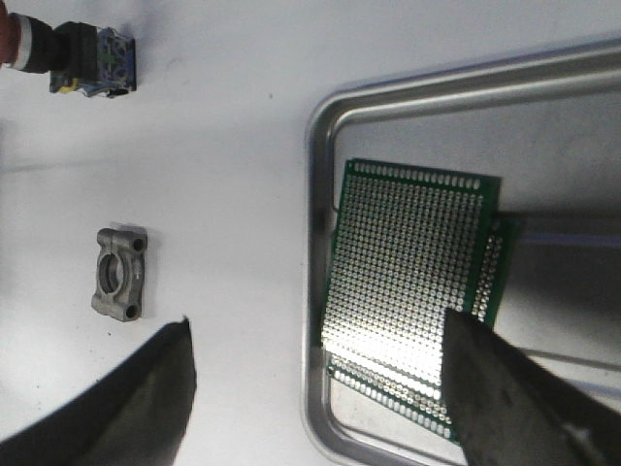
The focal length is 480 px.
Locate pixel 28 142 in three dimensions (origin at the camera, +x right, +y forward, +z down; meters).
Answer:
(-0.229, 0.397, -0.066)

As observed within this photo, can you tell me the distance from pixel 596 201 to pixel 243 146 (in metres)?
0.16

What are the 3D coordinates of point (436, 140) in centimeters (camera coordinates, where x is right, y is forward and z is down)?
(4.7, 17.7, -3.0)

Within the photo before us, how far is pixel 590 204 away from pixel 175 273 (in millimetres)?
210

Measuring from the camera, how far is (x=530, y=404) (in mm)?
75

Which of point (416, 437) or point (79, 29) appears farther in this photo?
point (79, 29)

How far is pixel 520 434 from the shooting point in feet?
0.25

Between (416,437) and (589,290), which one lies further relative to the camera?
(416,437)

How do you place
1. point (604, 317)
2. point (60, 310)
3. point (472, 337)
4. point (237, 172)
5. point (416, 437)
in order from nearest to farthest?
point (472, 337) → point (604, 317) → point (416, 437) → point (237, 172) → point (60, 310)

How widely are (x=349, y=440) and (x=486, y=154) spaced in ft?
0.41

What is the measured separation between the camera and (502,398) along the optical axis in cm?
8.4

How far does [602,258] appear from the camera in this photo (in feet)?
0.47

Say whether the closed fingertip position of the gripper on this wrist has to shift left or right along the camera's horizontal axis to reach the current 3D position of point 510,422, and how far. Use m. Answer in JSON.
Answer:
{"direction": "right", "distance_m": 0.031}

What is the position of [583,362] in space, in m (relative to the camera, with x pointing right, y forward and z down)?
(0.084, 0.147, 0.043)

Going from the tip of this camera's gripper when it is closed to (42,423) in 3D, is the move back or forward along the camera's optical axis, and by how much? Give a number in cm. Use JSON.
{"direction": "back", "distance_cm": 4.2}

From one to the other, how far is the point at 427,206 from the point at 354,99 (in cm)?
5.3

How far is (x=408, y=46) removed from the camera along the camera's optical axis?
18.5 cm

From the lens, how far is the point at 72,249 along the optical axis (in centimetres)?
35.0

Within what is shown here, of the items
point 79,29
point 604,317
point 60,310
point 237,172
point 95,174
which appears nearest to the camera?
point 604,317

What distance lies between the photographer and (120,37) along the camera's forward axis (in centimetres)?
29.2

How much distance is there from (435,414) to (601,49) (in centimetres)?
13.0

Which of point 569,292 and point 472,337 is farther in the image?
point 569,292

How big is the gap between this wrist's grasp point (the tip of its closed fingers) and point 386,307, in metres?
0.08

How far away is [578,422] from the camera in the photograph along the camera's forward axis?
69mm

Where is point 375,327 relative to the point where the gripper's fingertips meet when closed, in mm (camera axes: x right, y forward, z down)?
(24, 73, 10)

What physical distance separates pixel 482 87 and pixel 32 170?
36.2 cm

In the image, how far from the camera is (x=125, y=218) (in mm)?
307
